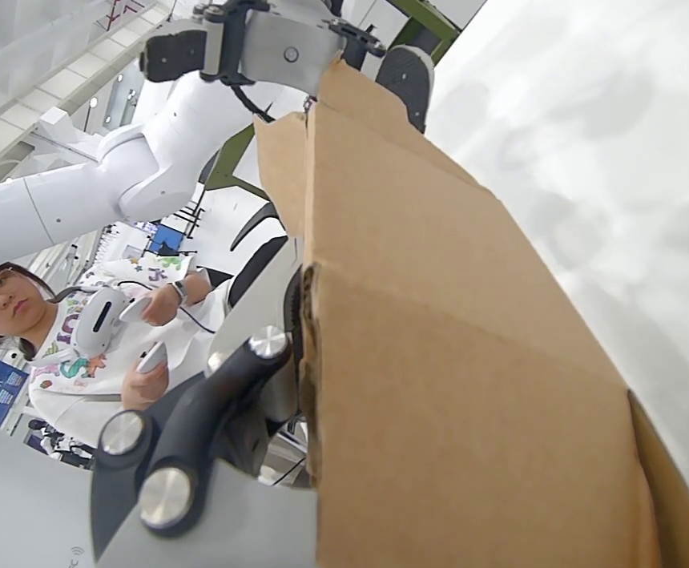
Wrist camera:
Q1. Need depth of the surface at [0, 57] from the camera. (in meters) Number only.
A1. 3.69

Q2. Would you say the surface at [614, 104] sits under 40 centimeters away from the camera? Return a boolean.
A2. True

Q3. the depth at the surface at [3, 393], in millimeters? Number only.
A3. 3944

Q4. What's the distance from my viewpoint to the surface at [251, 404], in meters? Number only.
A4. 0.08

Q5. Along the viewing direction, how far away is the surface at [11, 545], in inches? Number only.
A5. 13

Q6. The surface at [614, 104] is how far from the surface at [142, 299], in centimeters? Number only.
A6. 88

